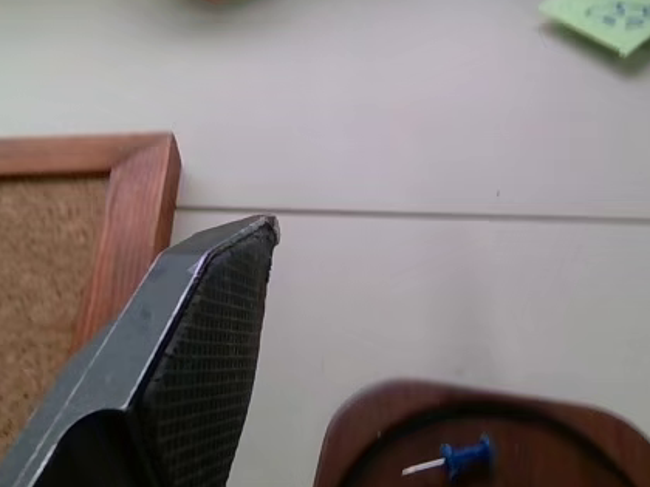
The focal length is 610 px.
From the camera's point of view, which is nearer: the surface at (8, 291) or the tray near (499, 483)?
tray near (499, 483)
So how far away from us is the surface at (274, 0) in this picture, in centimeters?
30.1
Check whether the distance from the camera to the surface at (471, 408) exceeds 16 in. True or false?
false
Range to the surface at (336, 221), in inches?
8.2
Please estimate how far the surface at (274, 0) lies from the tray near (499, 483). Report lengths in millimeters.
244
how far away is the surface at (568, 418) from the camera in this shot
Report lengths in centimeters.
16.0
